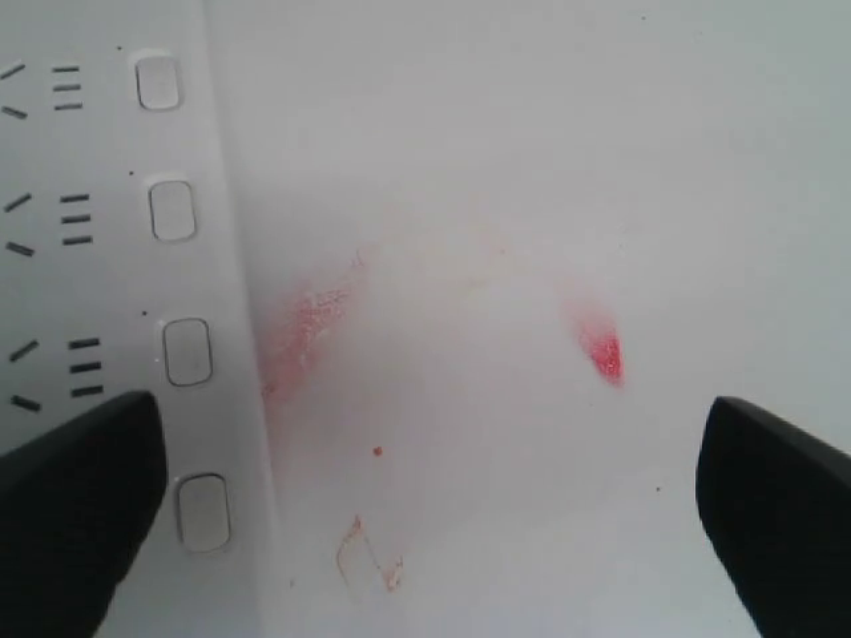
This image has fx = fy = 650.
Input: How far from the tips of my gripper is the power strip @ x=93, y=266? A rough figure will do. Use a full sentence.
Output: The distance from the fingertips to the power strip @ x=93, y=266 is 12 centimetres.
Input: Relative to the gripper, how far over to the left or right is the red stain @ x=601, y=351? A rough figure will do. Use a full sentence.
Output: The left-right offset of the red stain @ x=601, y=351 with respect to the end effector is 6 centimetres right.
Input: How deep is the red stain @ x=601, y=351 relative to the fingertips, in the gripper's pointing direction? A rough figure will do. Use a full sentence.
Output: The along-axis distance from the fingertips to the red stain @ x=601, y=351 works out to 11 centimetres.
